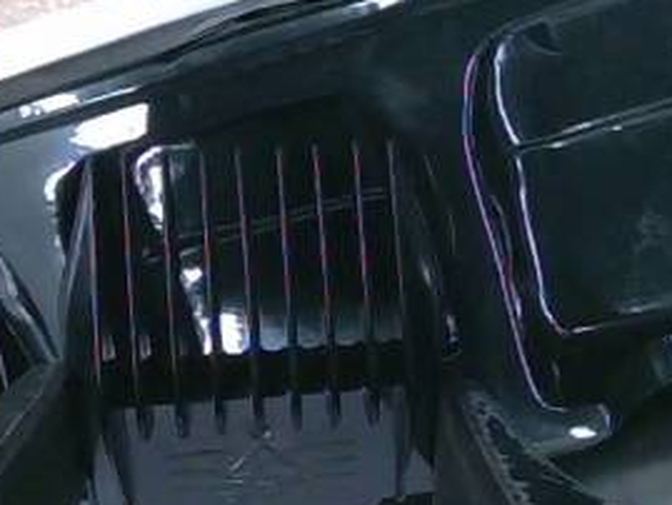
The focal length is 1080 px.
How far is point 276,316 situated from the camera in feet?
0.49

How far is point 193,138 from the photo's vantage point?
0.484 ft

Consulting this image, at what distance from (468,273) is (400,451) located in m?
0.03

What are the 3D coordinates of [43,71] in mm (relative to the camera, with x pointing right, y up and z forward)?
(-38, 24, 139)

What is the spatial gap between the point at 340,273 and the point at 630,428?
0.169 feet

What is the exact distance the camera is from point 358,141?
0.15 m

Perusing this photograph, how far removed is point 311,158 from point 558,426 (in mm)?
53

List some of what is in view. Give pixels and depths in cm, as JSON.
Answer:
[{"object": "black comb attachment", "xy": [256, 331], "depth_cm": 14.8}]

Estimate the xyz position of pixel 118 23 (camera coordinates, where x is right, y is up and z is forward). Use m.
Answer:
(-0.028, 0.029, 0.135)

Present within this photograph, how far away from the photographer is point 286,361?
14.9 centimetres

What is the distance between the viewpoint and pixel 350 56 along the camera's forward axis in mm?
140

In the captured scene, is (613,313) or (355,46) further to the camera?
(613,313)

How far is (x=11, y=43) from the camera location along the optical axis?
0.14m

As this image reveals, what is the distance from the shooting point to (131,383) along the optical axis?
0.15 metres

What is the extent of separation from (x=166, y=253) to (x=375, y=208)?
30 millimetres

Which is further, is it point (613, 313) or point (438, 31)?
point (613, 313)

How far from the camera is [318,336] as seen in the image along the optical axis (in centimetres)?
14.8
